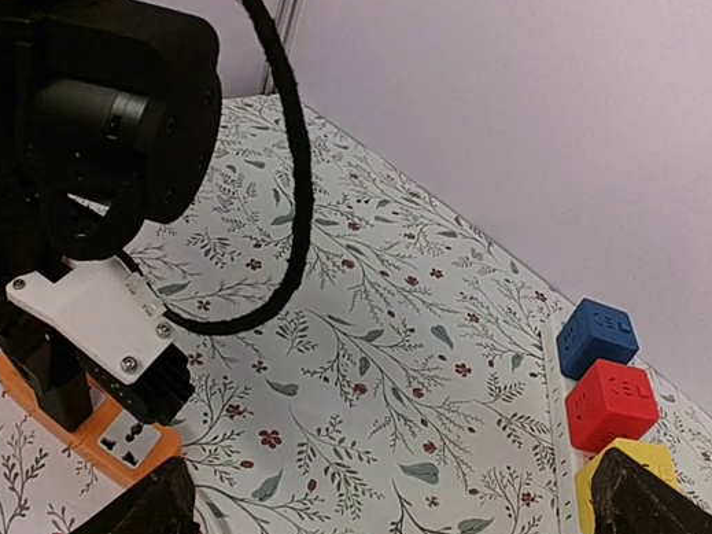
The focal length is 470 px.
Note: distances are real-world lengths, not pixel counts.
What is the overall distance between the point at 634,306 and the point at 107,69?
591 millimetres

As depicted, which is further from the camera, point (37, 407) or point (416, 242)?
point (416, 242)

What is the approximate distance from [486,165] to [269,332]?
1.242 ft

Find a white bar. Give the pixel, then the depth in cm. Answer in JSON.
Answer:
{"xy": [559, 453], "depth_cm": 37.1}

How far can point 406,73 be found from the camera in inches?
25.83

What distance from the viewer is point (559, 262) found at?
57.6 cm

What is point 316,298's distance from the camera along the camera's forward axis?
466 millimetres

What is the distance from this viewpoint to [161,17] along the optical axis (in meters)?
0.125

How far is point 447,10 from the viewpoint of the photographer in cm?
57.3

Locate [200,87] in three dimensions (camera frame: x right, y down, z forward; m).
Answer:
(-0.051, -0.058, 0.140)

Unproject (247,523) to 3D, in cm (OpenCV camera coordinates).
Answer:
(-7.6, 17.4, 28.1)

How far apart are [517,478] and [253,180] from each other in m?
0.469

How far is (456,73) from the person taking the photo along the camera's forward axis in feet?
1.962

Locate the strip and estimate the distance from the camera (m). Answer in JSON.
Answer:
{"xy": [98, 434], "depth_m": 0.267}

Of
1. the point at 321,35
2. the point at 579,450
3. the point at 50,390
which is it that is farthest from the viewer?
the point at 321,35

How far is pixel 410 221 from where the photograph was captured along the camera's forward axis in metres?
0.622

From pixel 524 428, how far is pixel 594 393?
0.267 feet

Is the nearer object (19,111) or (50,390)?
(19,111)

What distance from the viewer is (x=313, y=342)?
1.386 ft
